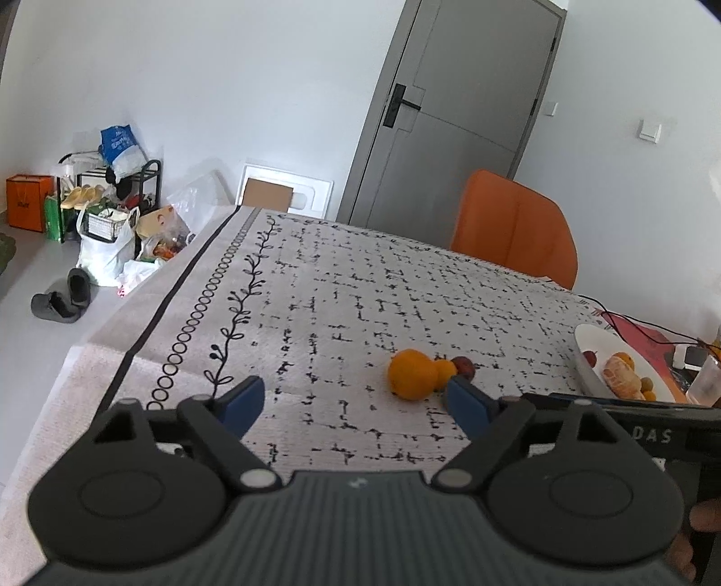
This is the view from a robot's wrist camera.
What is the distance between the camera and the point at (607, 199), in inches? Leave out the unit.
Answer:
40.3
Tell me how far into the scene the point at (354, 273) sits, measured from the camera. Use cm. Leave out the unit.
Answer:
39.0
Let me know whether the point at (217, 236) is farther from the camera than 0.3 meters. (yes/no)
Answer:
yes
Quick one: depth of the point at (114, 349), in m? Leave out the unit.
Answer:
0.187
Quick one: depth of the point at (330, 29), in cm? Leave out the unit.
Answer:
121.7
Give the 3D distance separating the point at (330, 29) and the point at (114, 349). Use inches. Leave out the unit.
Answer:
66.7
